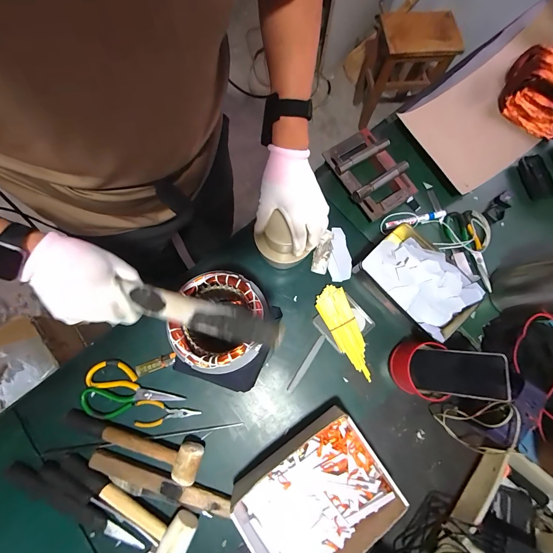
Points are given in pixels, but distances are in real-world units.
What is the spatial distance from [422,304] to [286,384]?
0.32 metres

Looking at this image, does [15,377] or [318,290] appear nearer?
[318,290]

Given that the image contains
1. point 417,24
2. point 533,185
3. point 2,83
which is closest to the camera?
point 2,83

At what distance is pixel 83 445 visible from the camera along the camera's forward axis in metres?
0.51

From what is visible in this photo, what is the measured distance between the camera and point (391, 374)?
569mm

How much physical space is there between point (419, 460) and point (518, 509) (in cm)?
18.4

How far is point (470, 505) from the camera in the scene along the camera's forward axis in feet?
1.69

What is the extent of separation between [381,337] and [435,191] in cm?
38.1

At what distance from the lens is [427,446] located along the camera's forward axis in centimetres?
55.1

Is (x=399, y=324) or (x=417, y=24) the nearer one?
(x=399, y=324)

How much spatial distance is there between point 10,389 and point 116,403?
79.7 cm

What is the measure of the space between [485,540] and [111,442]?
655 millimetres

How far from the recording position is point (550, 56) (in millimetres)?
693

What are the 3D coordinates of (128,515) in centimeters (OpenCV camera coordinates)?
(-25.4, 41.0, 48.2)

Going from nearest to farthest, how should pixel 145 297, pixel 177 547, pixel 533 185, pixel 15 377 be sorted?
pixel 145 297 < pixel 177 547 < pixel 533 185 < pixel 15 377

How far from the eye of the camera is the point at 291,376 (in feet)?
1.86

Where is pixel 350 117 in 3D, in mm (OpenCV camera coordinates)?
(431, -918, 1626)

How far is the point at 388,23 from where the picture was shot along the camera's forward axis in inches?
47.16

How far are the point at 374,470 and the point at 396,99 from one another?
6.103 feet

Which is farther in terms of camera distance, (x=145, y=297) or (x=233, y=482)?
(x=233, y=482)

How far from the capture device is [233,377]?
1.750ft

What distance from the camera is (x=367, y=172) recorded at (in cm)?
66.5

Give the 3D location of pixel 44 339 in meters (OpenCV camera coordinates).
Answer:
(-0.717, 0.194, 0.868)
